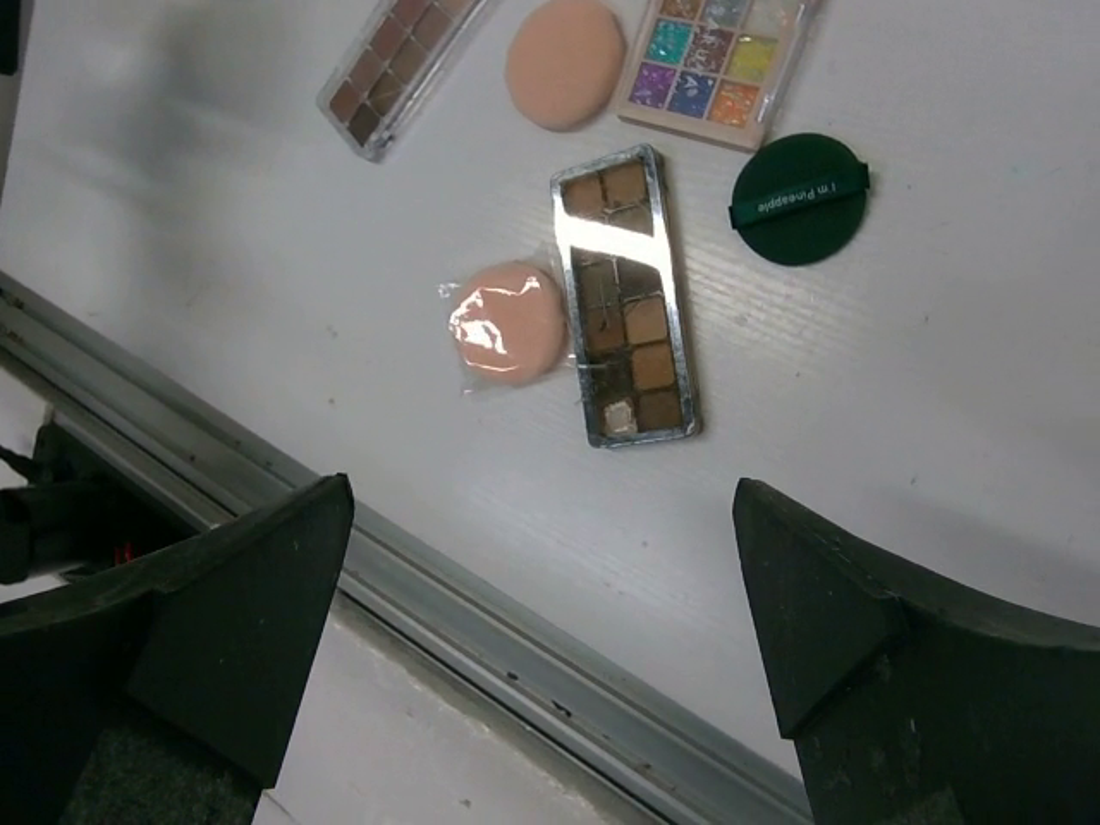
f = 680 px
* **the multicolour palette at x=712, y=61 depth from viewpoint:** 284 mm.
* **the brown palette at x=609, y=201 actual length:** 127 mm.
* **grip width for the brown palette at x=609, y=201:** 50 mm.
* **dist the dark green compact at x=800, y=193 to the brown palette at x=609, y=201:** 84 mm.
